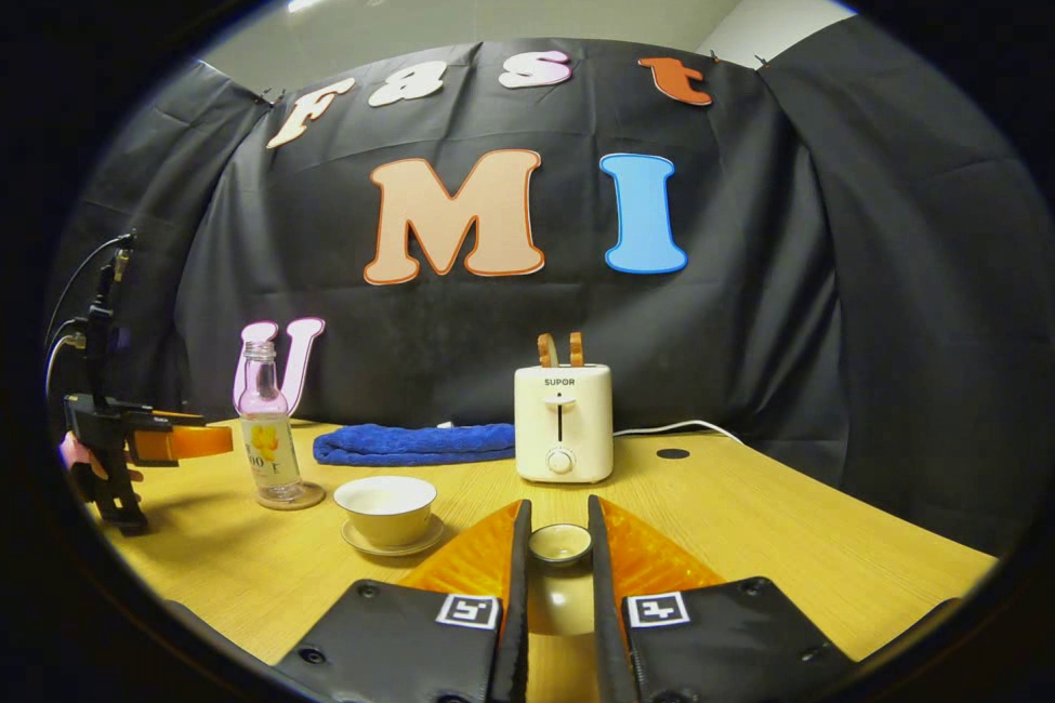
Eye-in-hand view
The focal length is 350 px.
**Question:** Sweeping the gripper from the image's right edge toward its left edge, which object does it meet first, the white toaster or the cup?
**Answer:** The white toaster.

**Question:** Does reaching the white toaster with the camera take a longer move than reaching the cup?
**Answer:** Yes.

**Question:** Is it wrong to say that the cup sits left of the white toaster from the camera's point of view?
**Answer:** No.

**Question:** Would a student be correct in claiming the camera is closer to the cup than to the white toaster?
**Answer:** Yes.

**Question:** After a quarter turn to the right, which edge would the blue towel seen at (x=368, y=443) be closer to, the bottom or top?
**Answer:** Top.

